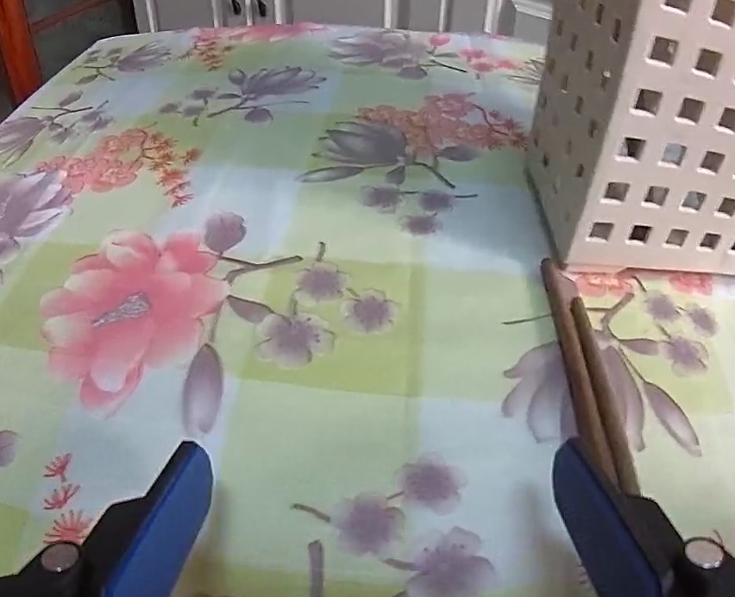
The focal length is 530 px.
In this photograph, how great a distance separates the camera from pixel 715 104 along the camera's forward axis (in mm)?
136

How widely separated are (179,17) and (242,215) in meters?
0.985

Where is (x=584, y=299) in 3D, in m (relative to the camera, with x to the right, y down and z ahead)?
(0.082, 0.000, 0.190)

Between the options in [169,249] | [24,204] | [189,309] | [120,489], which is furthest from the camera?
[24,204]

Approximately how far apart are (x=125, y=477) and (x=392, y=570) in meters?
0.081

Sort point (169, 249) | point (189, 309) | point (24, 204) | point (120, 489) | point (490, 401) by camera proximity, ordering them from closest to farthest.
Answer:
point (120, 489)
point (490, 401)
point (189, 309)
point (169, 249)
point (24, 204)

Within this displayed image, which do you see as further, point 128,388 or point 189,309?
point 189,309

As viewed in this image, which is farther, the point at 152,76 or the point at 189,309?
the point at 152,76

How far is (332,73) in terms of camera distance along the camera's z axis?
1.053ft

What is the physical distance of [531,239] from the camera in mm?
212

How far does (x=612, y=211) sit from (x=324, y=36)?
286mm

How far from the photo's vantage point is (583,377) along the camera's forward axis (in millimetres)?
161

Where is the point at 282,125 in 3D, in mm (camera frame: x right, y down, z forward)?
(-46, -92, 272)

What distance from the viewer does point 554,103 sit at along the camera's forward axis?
198 millimetres

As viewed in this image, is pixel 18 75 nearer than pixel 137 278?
No

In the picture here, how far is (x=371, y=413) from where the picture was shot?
0.157 metres

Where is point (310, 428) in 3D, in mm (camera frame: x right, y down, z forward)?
(-17, 38, 153)

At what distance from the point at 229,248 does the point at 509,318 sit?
0.111 metres

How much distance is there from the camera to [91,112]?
0.297 meters

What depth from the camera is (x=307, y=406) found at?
15.8cm

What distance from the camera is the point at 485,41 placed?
1.224 ft

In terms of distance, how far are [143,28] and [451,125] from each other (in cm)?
107.7

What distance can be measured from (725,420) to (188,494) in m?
0.170
